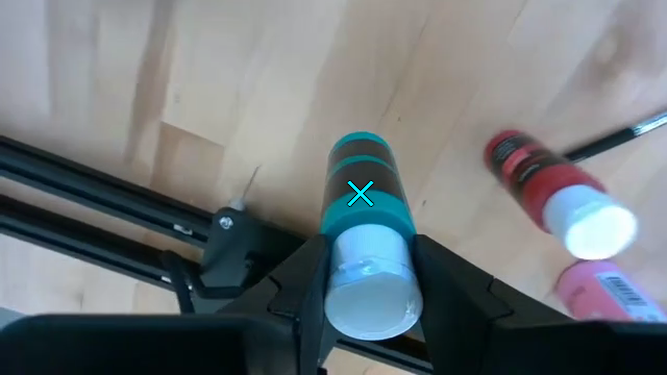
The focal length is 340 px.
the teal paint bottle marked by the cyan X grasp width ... 2.6 centimetres
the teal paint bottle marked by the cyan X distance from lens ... 11.3 centimetres
